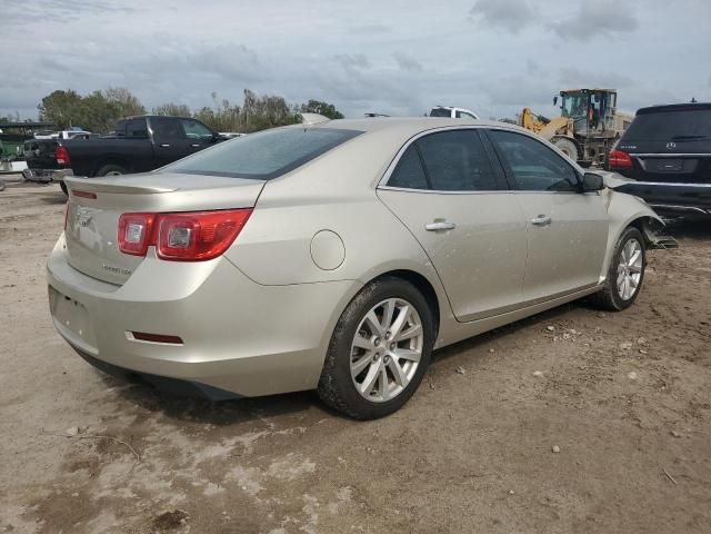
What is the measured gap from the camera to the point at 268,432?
314cm

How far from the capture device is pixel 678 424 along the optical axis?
3227 millimetres

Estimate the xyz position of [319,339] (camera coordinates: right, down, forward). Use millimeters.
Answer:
(-169, 341, 2898)

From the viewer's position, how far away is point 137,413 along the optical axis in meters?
3.35

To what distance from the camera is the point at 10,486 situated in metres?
2.69

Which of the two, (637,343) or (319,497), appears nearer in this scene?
(319,497)

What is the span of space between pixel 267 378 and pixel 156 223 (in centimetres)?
86

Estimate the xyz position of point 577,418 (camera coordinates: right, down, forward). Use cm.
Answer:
(118, 80, 328)

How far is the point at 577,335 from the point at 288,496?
2.82 m

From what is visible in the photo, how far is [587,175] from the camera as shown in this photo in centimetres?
459

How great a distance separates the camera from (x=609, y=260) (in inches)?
192

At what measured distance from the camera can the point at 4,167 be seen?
20.0 m

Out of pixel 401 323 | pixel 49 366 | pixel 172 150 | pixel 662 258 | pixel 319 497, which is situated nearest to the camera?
pixel 319 497

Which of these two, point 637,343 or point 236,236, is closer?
point 236,236

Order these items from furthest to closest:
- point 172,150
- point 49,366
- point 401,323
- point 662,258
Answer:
point 172,150 > point 662,258 > point 49,366 > point 401,323

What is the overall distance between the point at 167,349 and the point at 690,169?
23.7 ft

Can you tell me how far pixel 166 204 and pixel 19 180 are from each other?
21.1 meters

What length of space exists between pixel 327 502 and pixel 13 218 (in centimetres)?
1036

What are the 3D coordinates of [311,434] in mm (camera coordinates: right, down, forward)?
(-220, 840, 3107)

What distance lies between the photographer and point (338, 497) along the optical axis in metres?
2.60

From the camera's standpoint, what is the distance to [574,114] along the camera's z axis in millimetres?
22812

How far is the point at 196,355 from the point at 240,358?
0.20 meters

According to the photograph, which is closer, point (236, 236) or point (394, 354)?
point (236, 236)
